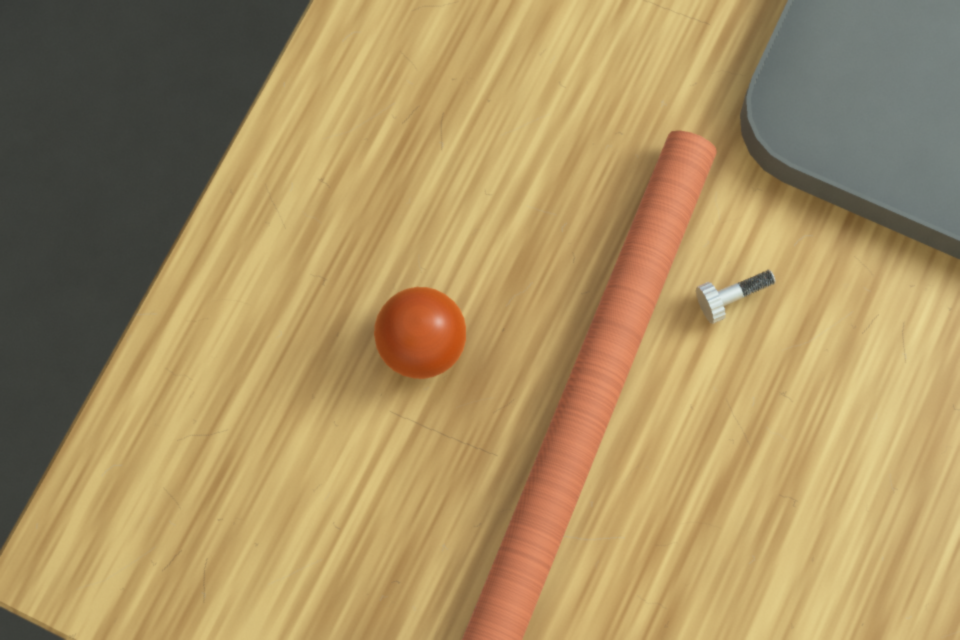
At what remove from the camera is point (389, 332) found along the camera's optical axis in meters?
0.81

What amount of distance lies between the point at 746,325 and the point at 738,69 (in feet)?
0.43

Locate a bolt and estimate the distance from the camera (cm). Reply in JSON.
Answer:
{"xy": [729, 294], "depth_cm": 83.6}

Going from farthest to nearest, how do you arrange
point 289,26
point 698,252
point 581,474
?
point 289,26
point 698,252
point 581,474

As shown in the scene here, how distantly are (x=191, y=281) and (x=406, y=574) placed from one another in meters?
0.17

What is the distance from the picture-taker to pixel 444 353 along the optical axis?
80.6 cm

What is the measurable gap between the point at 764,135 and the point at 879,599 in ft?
0.76

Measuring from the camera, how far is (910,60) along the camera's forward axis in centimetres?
88.1

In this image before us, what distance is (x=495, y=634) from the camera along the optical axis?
779mm

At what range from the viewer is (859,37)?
0.89 meters

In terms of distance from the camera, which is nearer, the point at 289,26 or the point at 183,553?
the point at 183,553

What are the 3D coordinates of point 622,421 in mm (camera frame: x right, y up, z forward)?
(67, -48, 832)

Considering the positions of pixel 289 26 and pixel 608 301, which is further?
pixel 289 26

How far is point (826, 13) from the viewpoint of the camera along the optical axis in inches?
34.97

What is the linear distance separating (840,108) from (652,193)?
111mm

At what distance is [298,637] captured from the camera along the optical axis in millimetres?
803

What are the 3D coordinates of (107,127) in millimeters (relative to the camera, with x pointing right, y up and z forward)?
(-372, 192, 1767)

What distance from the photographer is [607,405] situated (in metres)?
0.81
